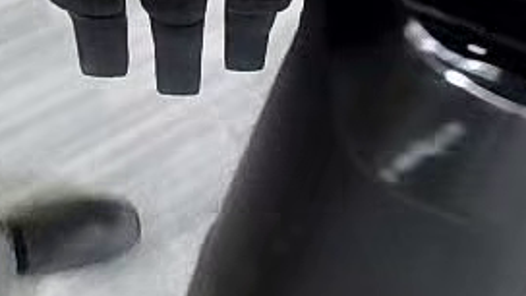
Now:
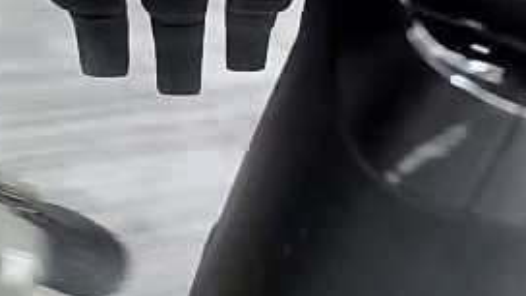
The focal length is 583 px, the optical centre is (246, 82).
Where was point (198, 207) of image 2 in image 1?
[192, 204]
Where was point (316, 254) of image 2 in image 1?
on the gripper
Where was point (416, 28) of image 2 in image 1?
on the gripper
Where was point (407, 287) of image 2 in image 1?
on the gripper
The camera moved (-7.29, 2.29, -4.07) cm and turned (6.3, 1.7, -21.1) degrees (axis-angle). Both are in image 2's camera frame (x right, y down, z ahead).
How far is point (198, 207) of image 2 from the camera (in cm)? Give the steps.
Match in image 1: (192, 204)
Lens distortion: small
Corrected for the turn = (192, 204) rotated by (-6.3, -1.7, 21.1) degrees = (120, 240)
Disparity in x = 120 - 198 = -78 px
Pixels from centre = 120 - 246 = -126 px
Depth = (focal length * move right - pixels from centre * move ahead) / disparity = (583 * (-7.29) - (-126) * (-4.07)) / (-78) = (-4250.07 - 512.82) / (-78) = -4762.89 / (-78) = 61.1 cm
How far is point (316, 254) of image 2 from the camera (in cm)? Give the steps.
Match in image 1: it moves with the camera, so can't triangulate
Depth by eye ≈ 6.5 cm
